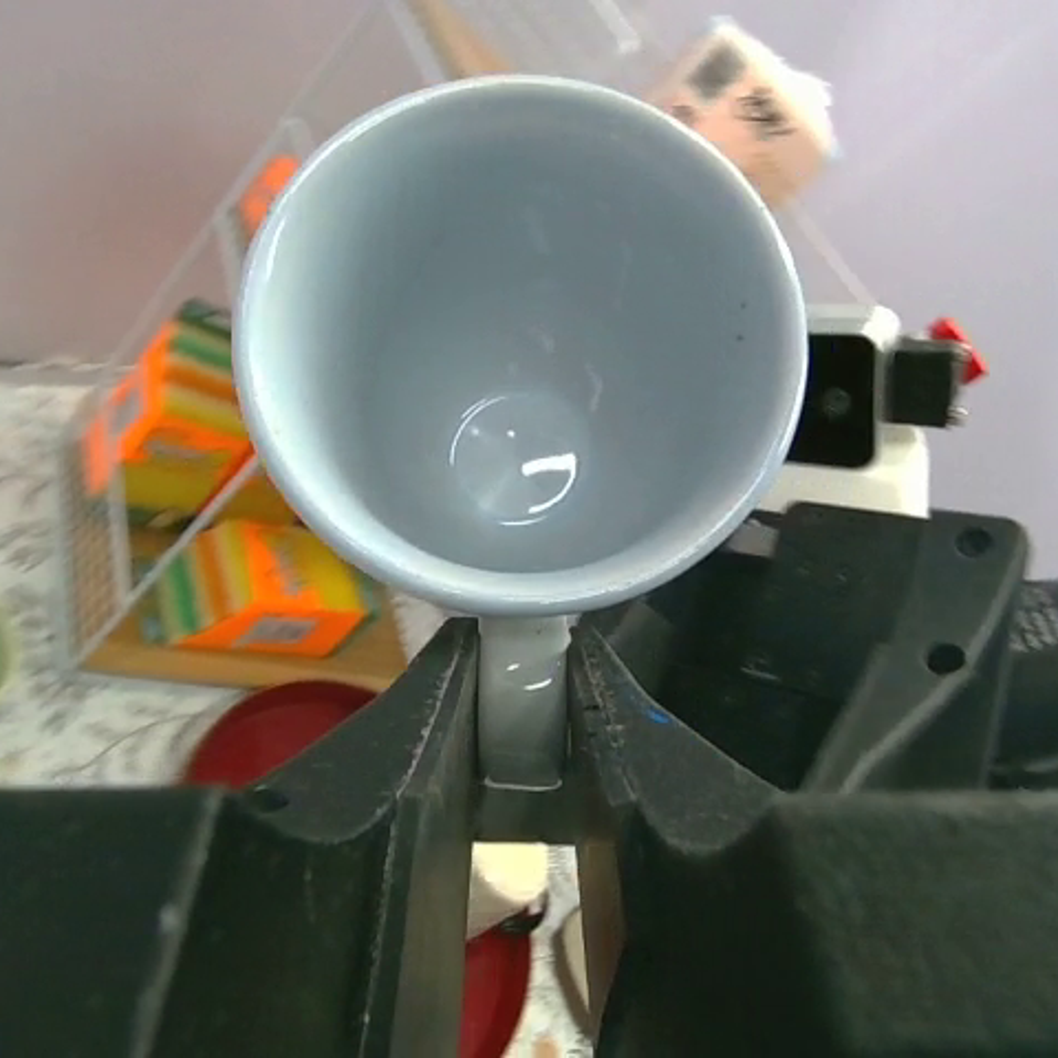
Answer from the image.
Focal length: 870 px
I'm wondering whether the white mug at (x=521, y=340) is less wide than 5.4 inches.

Yes

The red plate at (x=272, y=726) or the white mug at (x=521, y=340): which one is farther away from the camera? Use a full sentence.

Of the red plate at (x=272, y=726) and the white mug at (x=521, y=340), the one farther from the camera is the red plate.

